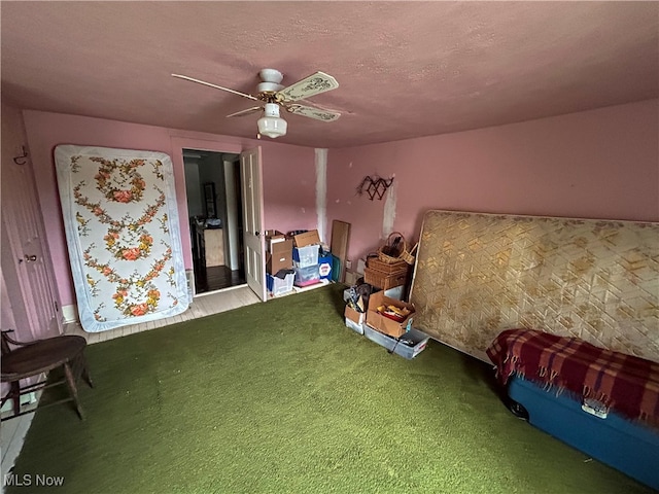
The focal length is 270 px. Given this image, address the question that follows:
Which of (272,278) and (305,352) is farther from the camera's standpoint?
(272,278)

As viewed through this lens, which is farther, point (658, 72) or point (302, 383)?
point (302, 383)

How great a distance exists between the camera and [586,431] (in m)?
1.59

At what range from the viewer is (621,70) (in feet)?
4.41

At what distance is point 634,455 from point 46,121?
4.96m

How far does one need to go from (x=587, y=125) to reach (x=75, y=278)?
470 centimetres

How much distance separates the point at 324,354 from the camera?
8.22 ft

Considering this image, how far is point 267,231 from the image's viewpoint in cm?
416

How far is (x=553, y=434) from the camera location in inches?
68.4

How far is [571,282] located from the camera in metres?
2.01

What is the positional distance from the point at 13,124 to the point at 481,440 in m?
4.16

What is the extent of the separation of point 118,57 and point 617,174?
10.3 feet

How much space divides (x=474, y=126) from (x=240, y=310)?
3.24 m

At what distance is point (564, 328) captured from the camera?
201 centimetres

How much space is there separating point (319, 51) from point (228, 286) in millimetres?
3567

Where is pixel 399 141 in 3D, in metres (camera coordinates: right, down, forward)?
(0.87, -1.32, 3.36)

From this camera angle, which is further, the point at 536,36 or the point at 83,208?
the point at 83,208

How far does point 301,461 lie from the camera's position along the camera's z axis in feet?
5.07

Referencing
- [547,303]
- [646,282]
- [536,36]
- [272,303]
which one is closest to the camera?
[536,36]

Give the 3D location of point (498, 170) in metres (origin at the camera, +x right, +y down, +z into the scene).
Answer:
(1.59, -0.72, 2.52)

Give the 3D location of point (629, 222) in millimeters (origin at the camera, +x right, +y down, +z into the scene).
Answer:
(2061, -166, 1843)

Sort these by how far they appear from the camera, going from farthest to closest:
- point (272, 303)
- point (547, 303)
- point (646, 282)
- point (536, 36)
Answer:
point (272, 303), point (547, 303), point (646, 282), point (536, 36)

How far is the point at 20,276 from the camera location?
1849 mm
